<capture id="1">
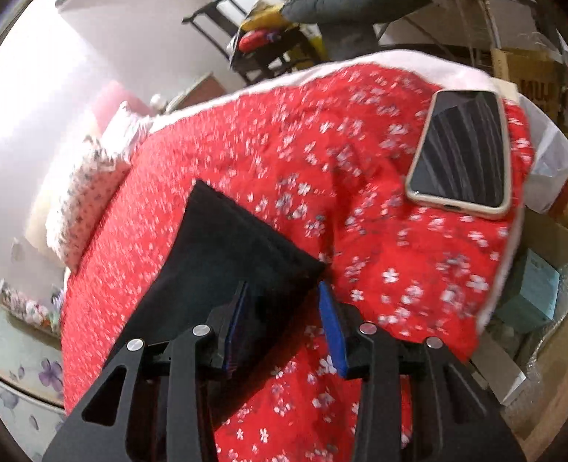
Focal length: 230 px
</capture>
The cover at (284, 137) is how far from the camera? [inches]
About 8.1 in
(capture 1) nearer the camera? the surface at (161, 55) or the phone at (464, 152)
The phone at (464, 152)
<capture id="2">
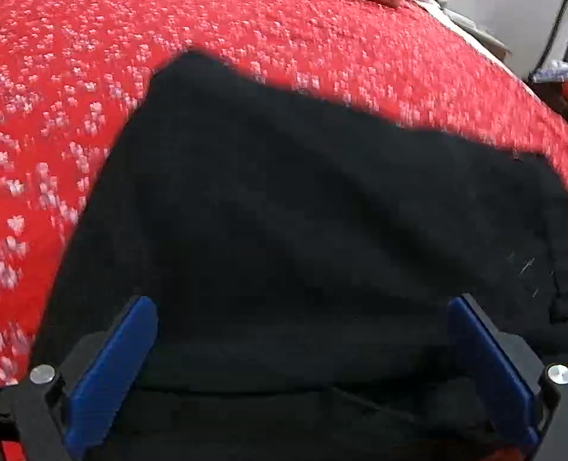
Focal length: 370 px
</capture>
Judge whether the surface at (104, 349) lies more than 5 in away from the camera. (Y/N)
N
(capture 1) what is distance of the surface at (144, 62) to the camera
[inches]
About 46.6 in
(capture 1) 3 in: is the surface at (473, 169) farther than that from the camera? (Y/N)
Y
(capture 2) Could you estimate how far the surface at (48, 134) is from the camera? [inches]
About 8.7 in
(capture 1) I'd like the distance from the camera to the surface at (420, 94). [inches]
About 6.0 in
